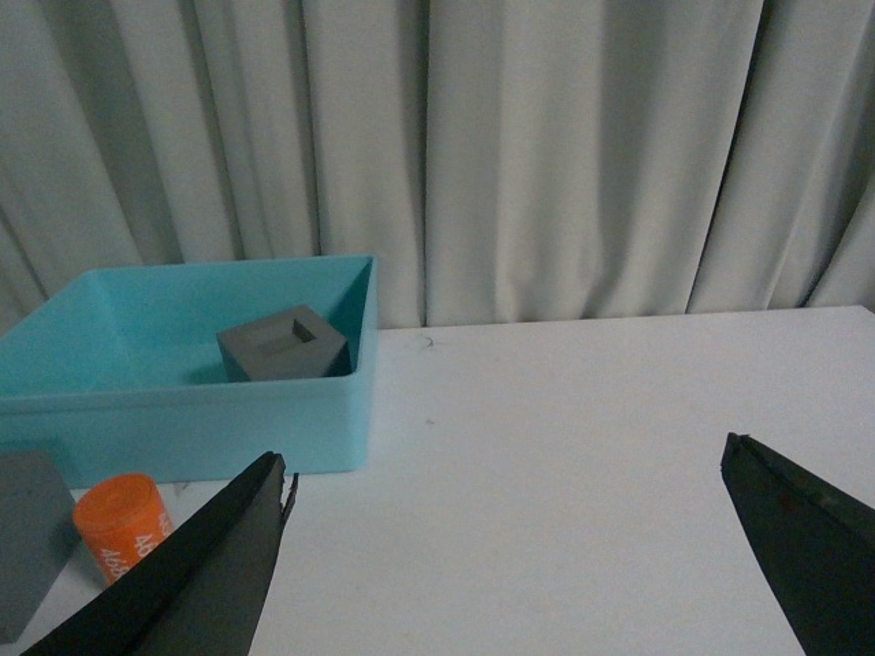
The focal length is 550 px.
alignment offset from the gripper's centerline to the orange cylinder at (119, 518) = left: 7.8 in; down: 7.4 in
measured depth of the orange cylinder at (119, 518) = 12.7 in
